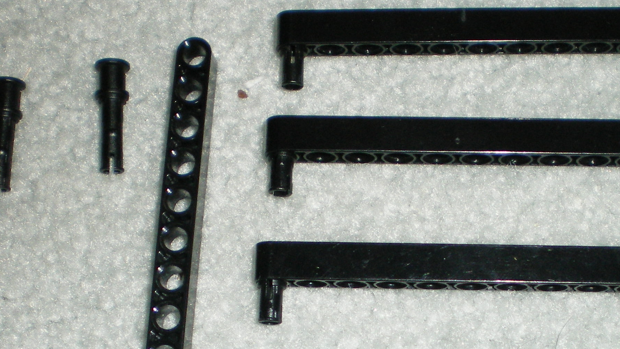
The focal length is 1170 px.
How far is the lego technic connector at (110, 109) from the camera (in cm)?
24.3
